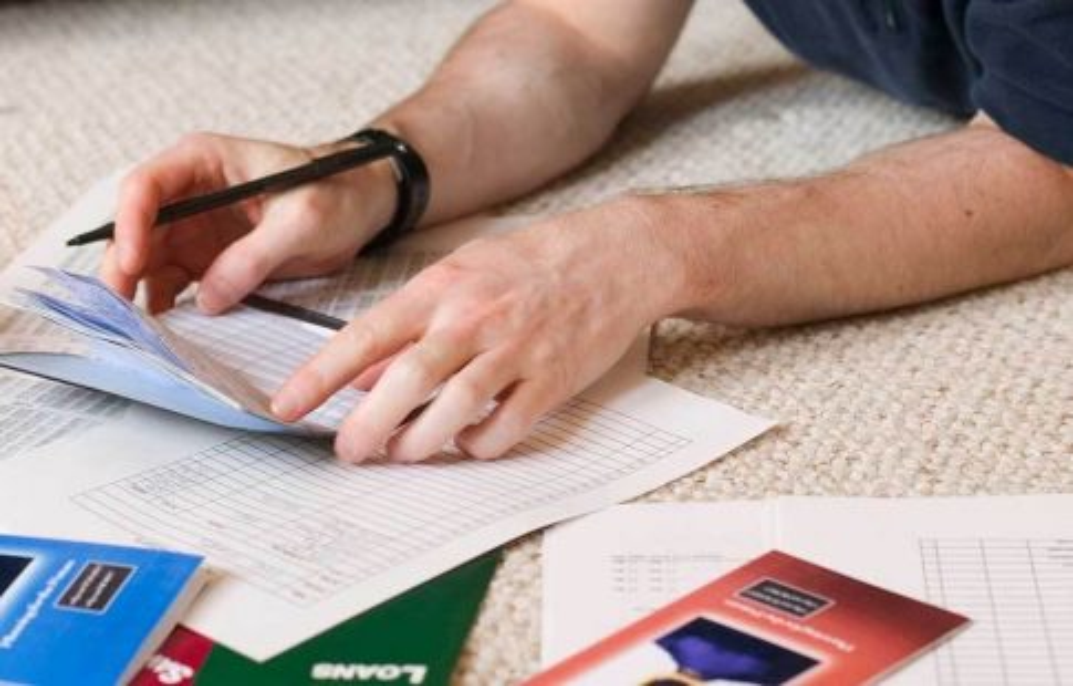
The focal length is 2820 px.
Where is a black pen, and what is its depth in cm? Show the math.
Position in the image: (255, 186)
Endpoints: (67, 244), (394, 147)
Size in the image = sqrt((394 - 67)^2 + (244 - 147)^2) = 341 px
Actual size ≈ 13.7 cm
Depth = focal length * actual size / size in the image = 2820 * 13.7 / 341 = 113.3 cm
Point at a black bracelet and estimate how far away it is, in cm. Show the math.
Position in the image: (403, 184)
Endpoints: (394, 136), (403, 235)
Size in the image = sqrt((403 - 394)^2 + (235 - 136)^2) = 99 px
Actual size ≈ 4.2 cm
Depth = focal length * actual size / size in the image = 2820 * 4.2 / 99 = 119.6 cm
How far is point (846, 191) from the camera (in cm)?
111.6
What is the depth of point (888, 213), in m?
1.109
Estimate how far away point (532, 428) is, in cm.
102.7
